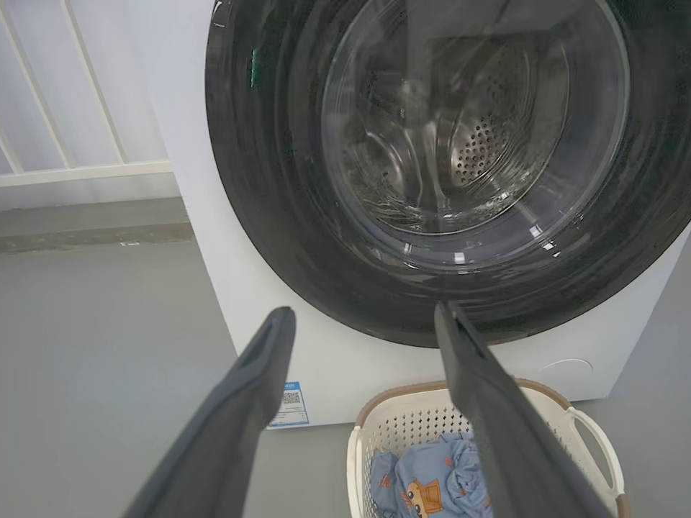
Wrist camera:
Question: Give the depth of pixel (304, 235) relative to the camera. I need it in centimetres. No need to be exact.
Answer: roughly 35 centimetres

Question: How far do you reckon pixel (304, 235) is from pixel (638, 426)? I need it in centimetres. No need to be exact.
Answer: roughly 60 centimetres

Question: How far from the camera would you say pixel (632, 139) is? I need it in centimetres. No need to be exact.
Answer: roughly 30 centimetres

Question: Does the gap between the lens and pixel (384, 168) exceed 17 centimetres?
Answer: yes

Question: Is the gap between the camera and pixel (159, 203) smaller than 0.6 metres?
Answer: no

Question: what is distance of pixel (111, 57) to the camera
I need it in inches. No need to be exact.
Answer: roughly 36 inches

